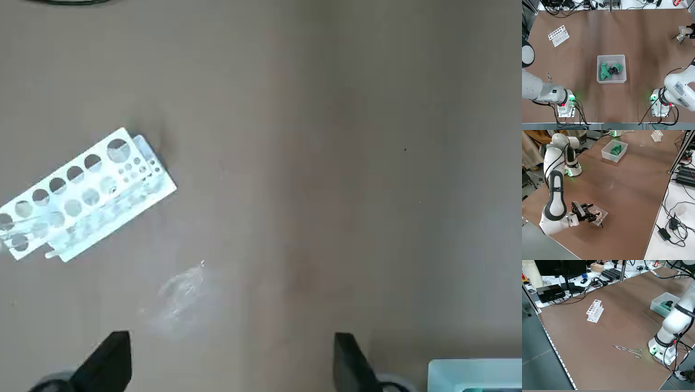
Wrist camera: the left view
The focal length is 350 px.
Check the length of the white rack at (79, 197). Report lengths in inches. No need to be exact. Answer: 9
